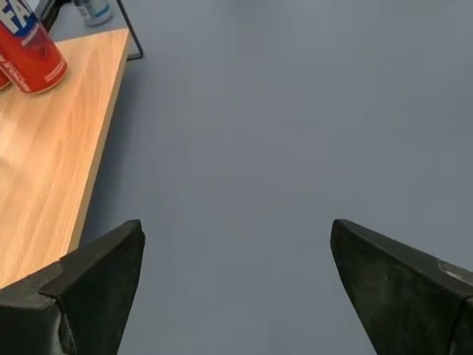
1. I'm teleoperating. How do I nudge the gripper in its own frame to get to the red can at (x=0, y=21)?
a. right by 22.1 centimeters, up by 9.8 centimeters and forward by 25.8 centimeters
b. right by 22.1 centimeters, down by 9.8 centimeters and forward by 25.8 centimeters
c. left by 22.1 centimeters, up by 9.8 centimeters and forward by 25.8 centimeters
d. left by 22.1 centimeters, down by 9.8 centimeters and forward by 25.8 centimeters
c.
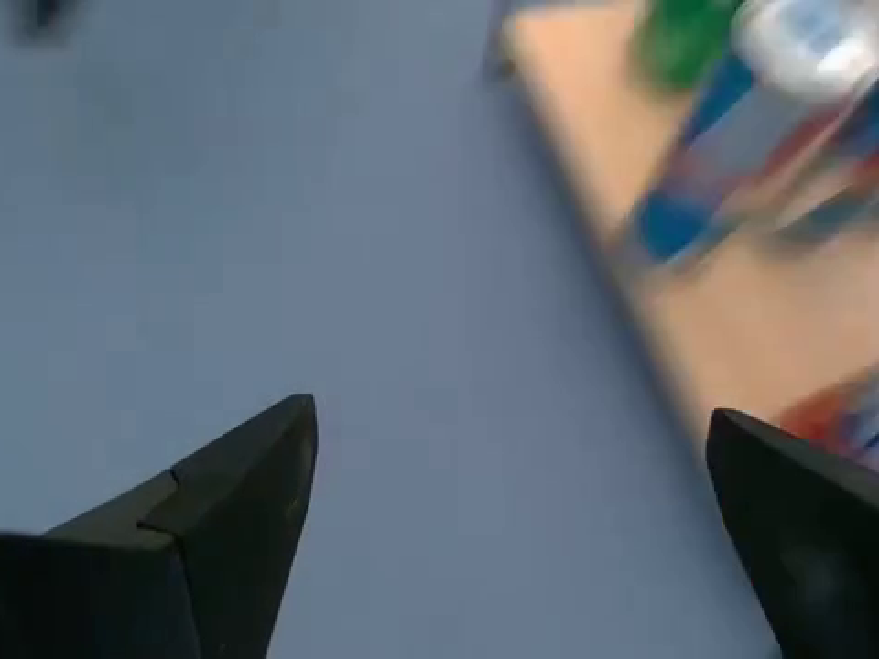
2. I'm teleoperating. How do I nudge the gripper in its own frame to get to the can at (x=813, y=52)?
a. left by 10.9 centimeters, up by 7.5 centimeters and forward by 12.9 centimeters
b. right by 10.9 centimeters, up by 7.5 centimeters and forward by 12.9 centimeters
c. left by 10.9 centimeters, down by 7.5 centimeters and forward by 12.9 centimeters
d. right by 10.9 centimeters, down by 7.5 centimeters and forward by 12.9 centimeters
b.
